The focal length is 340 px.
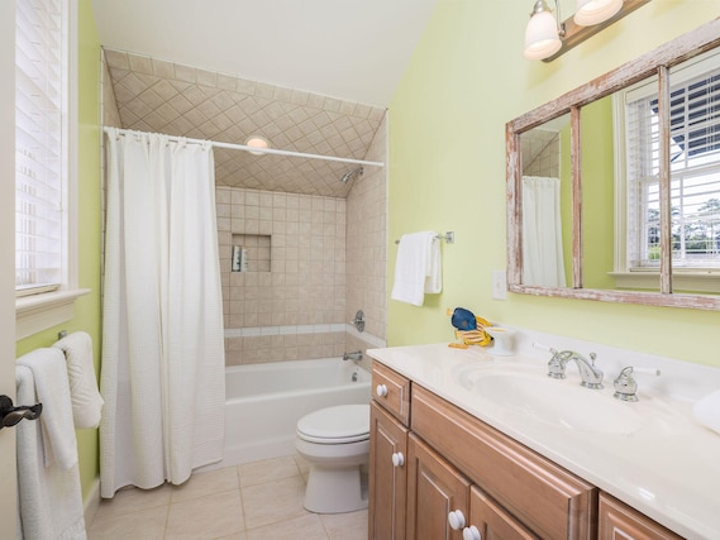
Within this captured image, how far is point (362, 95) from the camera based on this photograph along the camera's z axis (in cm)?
232

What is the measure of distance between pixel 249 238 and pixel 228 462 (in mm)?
1754

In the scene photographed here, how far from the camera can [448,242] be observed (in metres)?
1.75

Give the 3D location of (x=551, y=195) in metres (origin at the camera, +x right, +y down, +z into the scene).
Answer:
(0.70, -0.27, 1.23)

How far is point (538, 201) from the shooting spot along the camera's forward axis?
128 centimetres

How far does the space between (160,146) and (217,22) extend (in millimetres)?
729

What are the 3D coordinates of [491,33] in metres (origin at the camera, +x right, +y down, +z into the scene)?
(0.57, -1.02, 1.46)

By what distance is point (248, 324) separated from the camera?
2984 millimetres

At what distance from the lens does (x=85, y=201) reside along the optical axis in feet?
5.08

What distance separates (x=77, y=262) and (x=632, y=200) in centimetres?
202

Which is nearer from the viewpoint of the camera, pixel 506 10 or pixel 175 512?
pixel 506 10

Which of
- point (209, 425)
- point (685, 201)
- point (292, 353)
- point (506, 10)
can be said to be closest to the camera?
point (685, 201)

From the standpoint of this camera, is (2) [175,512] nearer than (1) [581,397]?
No

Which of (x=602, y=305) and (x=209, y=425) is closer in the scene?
(x=602, y=305)

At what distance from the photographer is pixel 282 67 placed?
2.08 m

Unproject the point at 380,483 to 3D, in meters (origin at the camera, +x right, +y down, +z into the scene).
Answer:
(0.08, 0.79, 1.26)

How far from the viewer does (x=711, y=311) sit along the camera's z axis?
805 mm

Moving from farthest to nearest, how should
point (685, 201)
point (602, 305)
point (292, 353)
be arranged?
point (292, 353) → point (602, 305) → point (685, 201)

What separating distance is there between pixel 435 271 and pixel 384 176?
3.33 feet

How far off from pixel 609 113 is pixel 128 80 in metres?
2.37

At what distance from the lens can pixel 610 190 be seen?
3.40 feet

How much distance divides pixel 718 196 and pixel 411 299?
125 centimetres

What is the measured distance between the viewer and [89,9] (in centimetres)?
160
